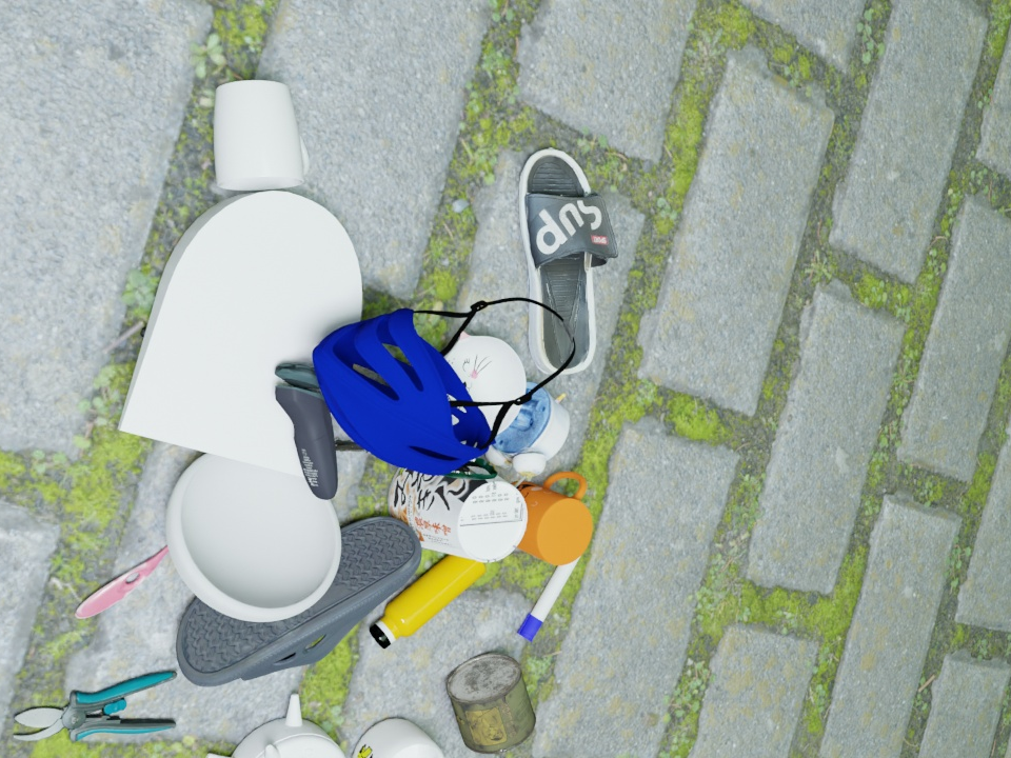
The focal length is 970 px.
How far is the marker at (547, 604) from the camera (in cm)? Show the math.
Opposite edges: (573, 561), (526, 639)
Physical size parallel to the image plane ≈ 11.3 cm
Size in pixels = √((573 − 526)² + (639 − 561)²) = 91 px
Distance = focal length × physical size ÷ size in pixels = 970 × 11.3 ÷ 91 = 120.5 cm
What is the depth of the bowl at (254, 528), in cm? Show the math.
Opposite edges: (166, 538), (342, 538)
Physical size parallel to the image plane ≈ 17.0 cm
Size in pixels = 342 − 166 = 176 px
Distance = focal length × physical size ÷ size in pixels = 970 × 17.0 ÷ 176 = 93.7 cm
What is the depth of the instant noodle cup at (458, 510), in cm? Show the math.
Opposite edges: (388, 509), (528, 520)
Physical size parallel to the image plane ≈ 15.2 cm
Size in pixels = √((528 − 388)² + (520 − 509)²) = 140 px
Distance = focal length × physical size ÷ size in pixels = 970 × 15.2 ÷ 140 = 105.3 cm
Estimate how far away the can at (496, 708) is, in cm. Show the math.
Opposite edges: (476, 655), (507, 748)
Physical size parallel to the image plane ≈ 11.3 cm
Size in pixels = √((507 − 476)² + (748 − 655)²) = 98 px
Distance = focal length × physical size ÷ size in pixels = 970 × 11.3 ÷ 98 = 111.8 cm
